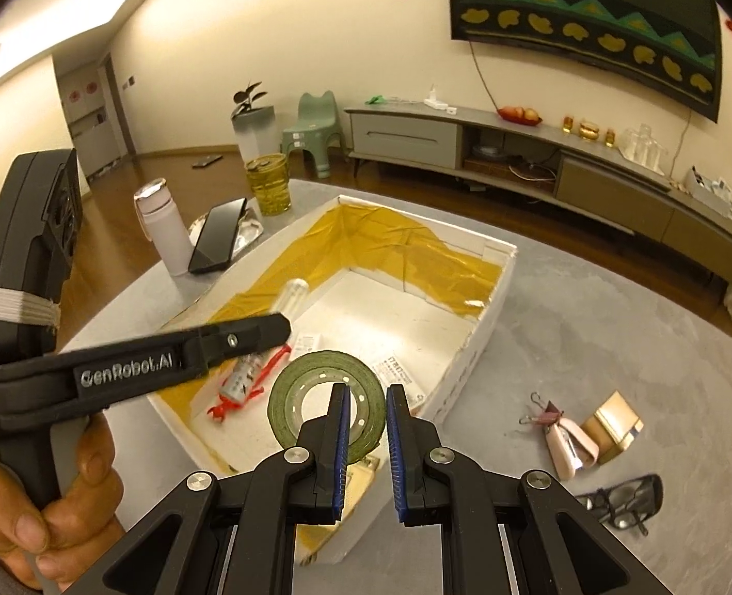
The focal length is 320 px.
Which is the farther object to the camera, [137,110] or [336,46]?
[137,110]

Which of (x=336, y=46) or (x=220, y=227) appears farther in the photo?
(x=336, y=46)

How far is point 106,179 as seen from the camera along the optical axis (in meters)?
3.42

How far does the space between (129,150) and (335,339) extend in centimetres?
575.9

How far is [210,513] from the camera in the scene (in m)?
0.06

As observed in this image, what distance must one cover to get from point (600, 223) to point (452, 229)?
5.298 ft

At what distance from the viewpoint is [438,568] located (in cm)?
18.4

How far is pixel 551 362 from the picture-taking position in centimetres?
32.1

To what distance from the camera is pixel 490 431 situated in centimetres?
27.4

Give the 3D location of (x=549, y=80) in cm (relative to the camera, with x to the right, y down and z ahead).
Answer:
(91.3, -109.7, 112.3)

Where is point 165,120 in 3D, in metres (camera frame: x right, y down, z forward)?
(-2.459, -2.232, 2.919)

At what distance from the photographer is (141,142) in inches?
139.88

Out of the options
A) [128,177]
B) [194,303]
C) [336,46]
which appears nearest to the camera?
[194,303]

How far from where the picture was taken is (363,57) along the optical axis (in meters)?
1.54

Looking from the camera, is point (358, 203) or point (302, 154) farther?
point (302, 154)

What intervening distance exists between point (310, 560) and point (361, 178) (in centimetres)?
194.3

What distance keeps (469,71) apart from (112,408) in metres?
1.91

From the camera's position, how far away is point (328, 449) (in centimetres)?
8.0

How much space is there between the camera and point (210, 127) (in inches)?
103.77

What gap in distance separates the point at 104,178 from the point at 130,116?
108.5 cm

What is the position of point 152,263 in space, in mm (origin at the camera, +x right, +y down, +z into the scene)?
(-1167, -200, 1453)

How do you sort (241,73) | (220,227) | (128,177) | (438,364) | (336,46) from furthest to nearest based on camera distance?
(128,177), (241,73), (336,46), (220,227), (438,364)

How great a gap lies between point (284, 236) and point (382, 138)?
1447 mm
